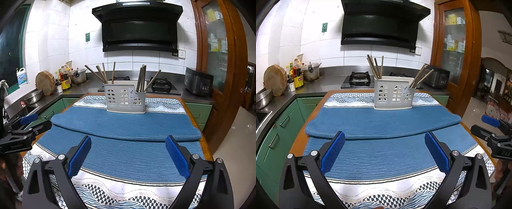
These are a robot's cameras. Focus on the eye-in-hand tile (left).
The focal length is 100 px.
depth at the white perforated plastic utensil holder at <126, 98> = 0.44 m
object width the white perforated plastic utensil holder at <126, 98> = 0.19 m
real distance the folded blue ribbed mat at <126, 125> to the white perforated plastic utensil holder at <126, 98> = 0.12 m
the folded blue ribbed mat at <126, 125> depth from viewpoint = 0.39 m
